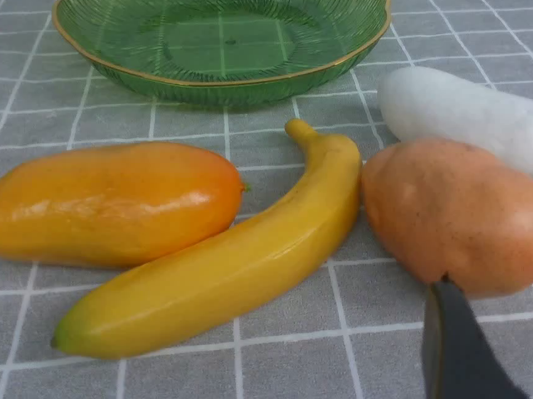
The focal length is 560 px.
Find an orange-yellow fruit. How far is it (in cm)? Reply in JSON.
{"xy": [106, 202], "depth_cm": 23.9}
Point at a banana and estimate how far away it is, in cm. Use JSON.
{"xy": [229, 264], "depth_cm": 23.6}
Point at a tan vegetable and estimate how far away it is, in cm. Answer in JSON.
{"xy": [456, 214], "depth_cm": 22.4}
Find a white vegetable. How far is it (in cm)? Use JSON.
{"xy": [487, 122], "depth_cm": 28.9}
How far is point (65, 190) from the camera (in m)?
0.242
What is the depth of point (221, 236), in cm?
25.0
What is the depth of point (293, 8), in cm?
49.1
